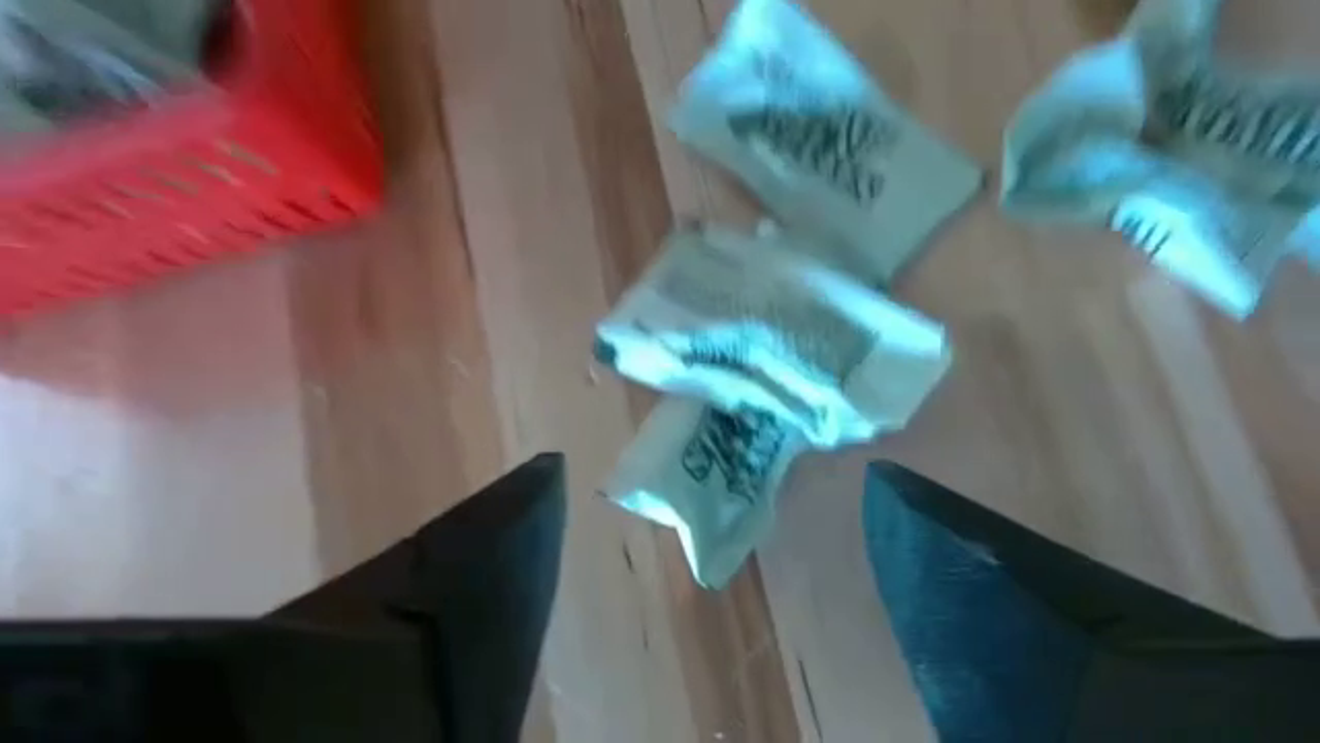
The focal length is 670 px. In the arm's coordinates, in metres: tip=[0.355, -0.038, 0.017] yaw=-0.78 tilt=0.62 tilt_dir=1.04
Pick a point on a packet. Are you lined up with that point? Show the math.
Packet: at (780, 112)
Going straight down, the gripper lands at: (733, 501)
Gap right in the image ≈ 0.012 m
Gap up in the image ≈ 0.078 m
Image right, in the arm's axes = (cos(yaw), sin(yaw)) = (cos(-0.78), sin(-0.78)) = (0.711, -0.703)
Image up, in the arm's axes = (-sin(yaw), cos(yaw)) = (0.703, 0.711)
Move = gap right × image right + gap up × image up = 0.012 × (0.711, -0.703) + 0.078 × (0.703, 0.711) = (0.063, 0.047) m
Target = tip + move = (0.355, -0.038) + (0.063, 0.047) = (0.418, 0.009) m
Length of the move = √(0.063² + 0.047²) = 0.079 m
Lined up (within 0.02 m)? 0.079 ≥ 0.02, so no
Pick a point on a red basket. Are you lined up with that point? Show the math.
Red basket: at (145, 195)
Going straight down, the gripper lands at: (733, 501)
Gap right in the image ≈ -0.097 m
Gap up in the image ≈ 0.051 m
Image right, in the arm's axes = (cos(yaw), sin(yaw)) = (cos(-0.78), sin(-0.78)) = (0.711, -0.703)
Image up, in the arm's axes = (-sin(yaw), cos(yaw)) = (0.703, 0.711)
Move = gap right × image right + gap up × image up = -0.097 × (0.711, -0.703) + 0.051 × (0.703, 0.711) = (-0.033, 0.104) m
Target = tip + move = (0.355, -0.038) + (-0.033, 0.104) = (0.322, 0.066) m
Length of the move = √((-0.033)² + 0.104²) = 0.109 m
Lined up (within 0.02 m)? 0.109 ≥ 0.02, so no
